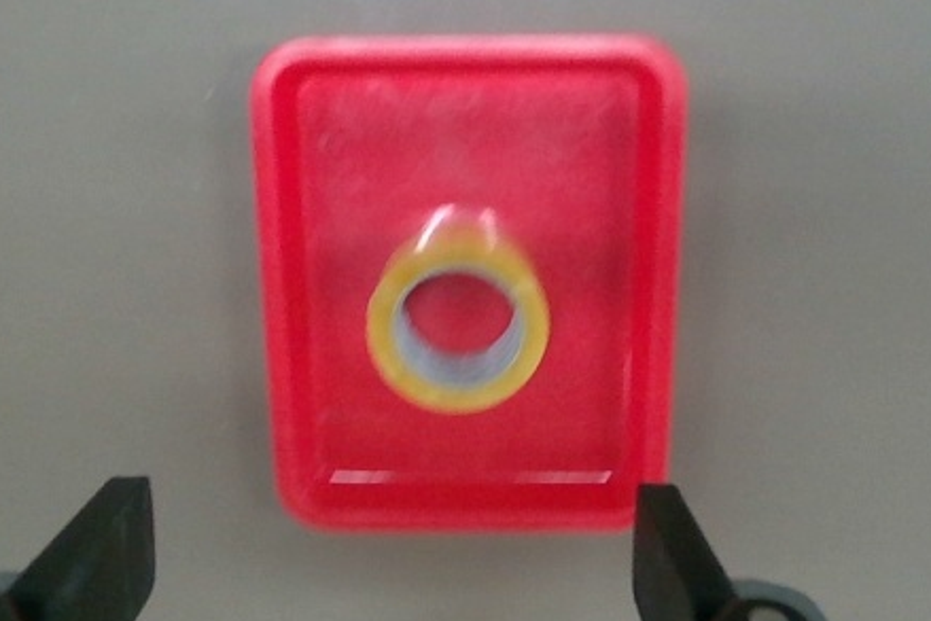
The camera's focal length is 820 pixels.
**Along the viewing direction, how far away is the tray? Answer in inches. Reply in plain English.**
Its depth is about 22.6 in.

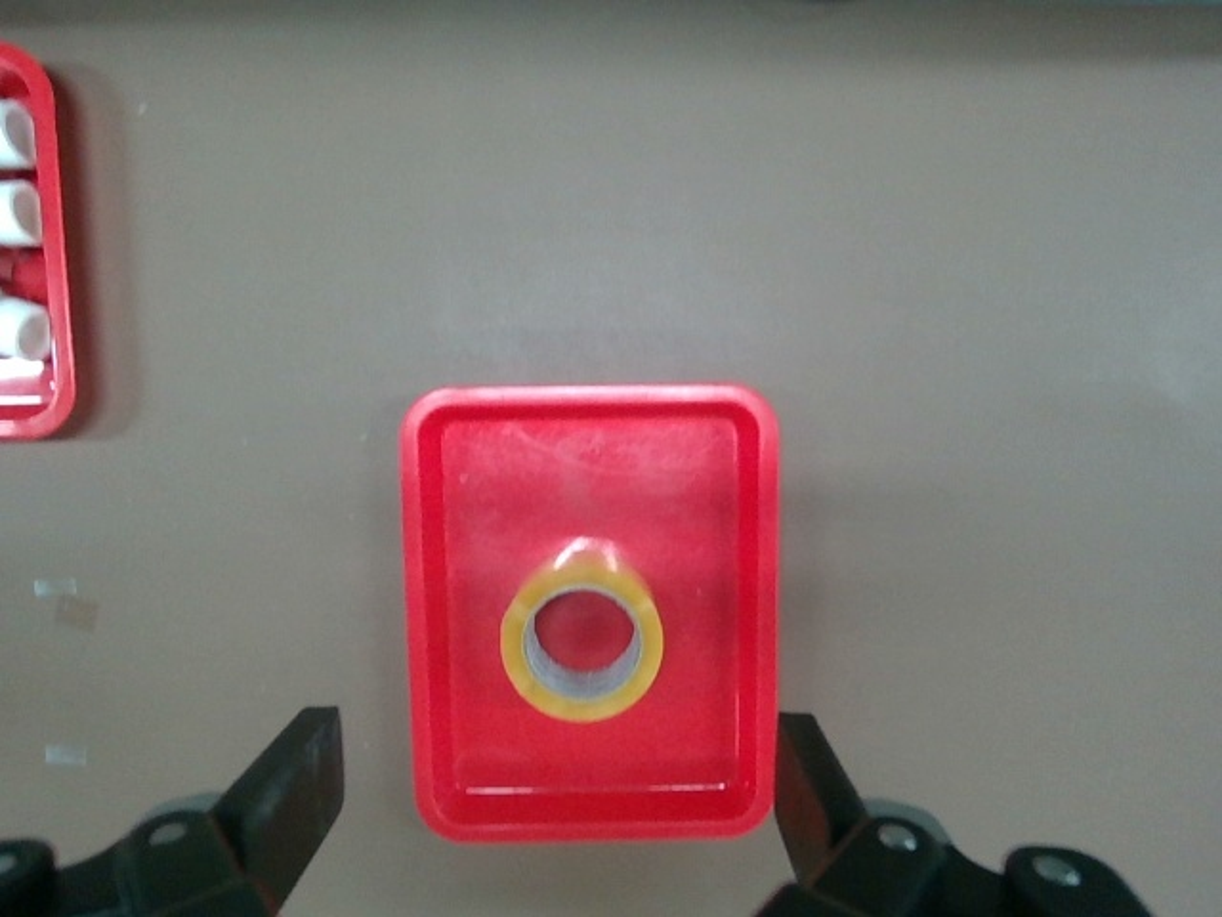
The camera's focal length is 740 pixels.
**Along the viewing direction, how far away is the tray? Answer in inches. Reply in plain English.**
Its depth is about 21.5 in.

